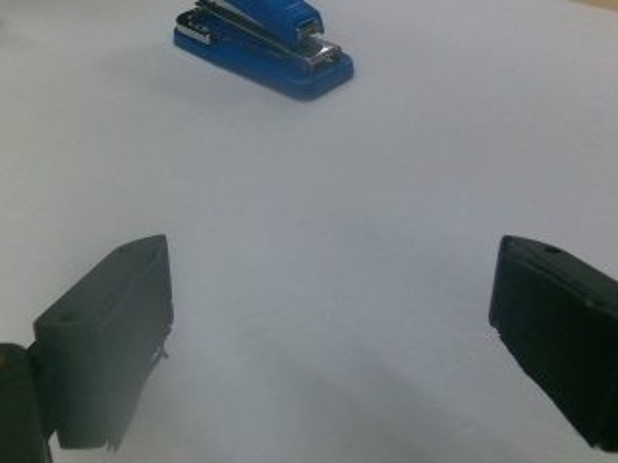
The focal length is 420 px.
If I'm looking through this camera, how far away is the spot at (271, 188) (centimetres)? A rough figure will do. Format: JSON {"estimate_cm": 19}
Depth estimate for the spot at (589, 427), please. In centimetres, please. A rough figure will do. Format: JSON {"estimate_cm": 7}
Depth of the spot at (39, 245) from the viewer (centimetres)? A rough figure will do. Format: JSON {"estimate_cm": 17}
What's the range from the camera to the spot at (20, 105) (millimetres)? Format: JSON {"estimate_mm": 243}
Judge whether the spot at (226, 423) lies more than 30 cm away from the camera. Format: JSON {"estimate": false}
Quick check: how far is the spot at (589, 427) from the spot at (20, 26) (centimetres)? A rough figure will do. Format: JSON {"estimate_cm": 42}
